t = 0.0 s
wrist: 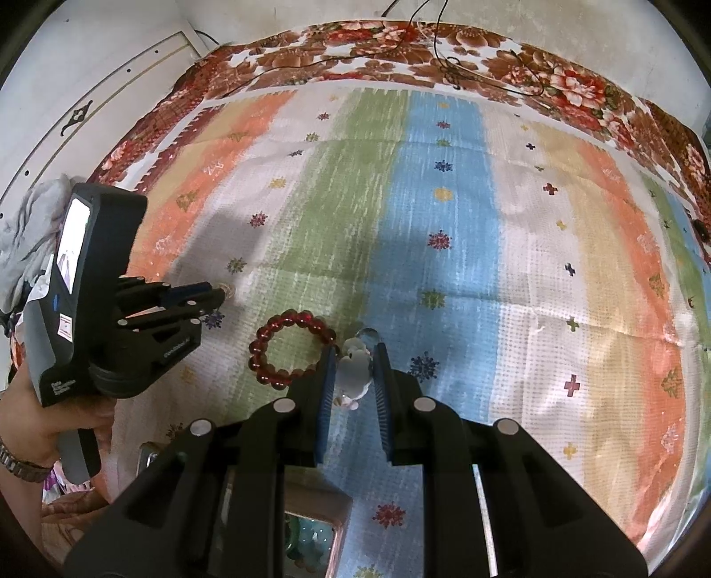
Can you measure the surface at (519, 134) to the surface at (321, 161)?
31.5 centimetres
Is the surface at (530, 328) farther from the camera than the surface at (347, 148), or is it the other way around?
the surface at (347, 148)
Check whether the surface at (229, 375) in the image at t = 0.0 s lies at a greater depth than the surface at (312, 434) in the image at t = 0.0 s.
yes
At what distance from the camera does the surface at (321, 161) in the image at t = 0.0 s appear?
31.4 centimetres
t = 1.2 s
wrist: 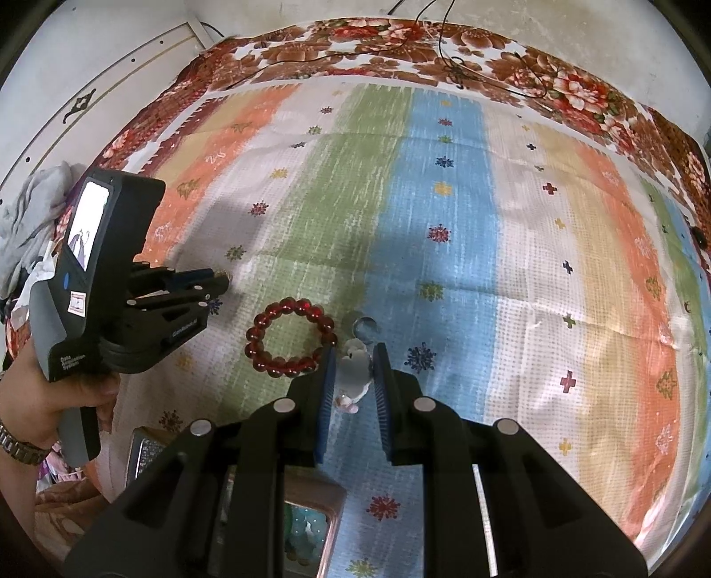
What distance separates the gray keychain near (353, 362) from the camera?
12.1 centimetres
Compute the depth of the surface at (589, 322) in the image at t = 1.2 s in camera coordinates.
19.3 centimetres
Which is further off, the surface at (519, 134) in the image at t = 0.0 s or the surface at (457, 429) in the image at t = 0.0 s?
the surface at (519, 134) in the image at t = 0.0 s
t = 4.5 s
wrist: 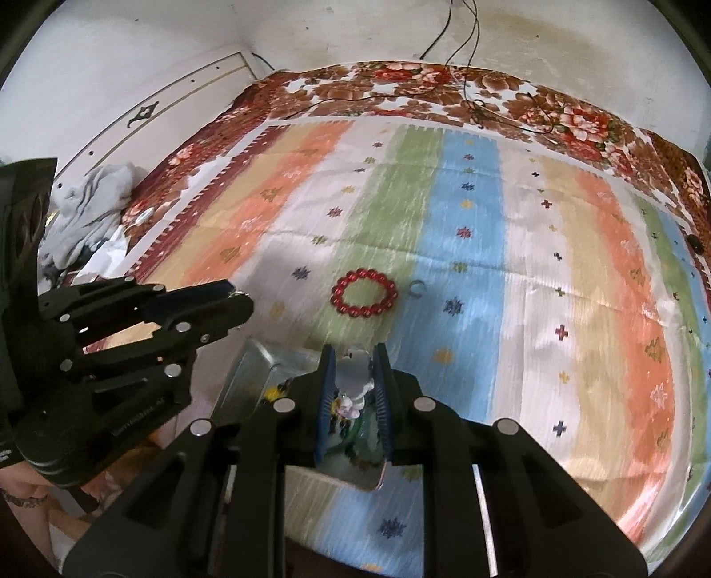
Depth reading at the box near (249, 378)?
23.3 centimetres
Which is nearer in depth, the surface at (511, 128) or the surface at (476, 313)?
the surface at (476, 313)
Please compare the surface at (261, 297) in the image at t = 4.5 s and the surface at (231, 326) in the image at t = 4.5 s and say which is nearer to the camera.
the surface at (231, 326) in the image at t = 4.5 s
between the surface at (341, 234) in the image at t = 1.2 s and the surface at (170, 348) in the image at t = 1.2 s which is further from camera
the surface at (341, 234) in the image at t = 1.2 s
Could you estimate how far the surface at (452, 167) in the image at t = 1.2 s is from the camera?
28.8 centimetres
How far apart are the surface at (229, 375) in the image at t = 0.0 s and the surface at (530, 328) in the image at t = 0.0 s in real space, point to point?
25.8 centimetres
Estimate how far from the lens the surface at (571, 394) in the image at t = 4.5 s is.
20.5 centimetres
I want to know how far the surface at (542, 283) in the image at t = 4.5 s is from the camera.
28.7 centimetres
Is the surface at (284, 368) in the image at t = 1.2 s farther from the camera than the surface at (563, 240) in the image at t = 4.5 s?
no
